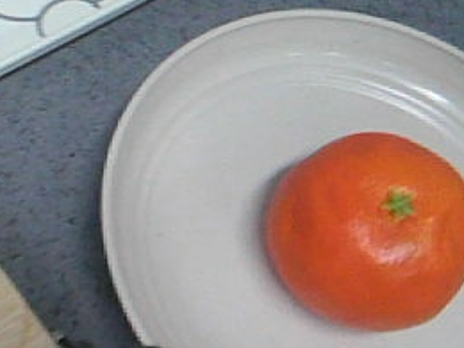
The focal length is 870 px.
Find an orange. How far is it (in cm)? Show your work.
Pixel: (372, 220)
Edges: (328, 318), (415, 143)
Size in the image = sqrt((415 - 328)**2 + (318 - 143)**2) = 195 px
Physical size ~ 6.9 cm
Distance = focal length * physical size / size in the image = 870 * 6.9 / 195 = 30.8 cm
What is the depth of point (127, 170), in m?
0.333
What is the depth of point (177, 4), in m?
0.397
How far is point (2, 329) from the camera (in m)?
0.297
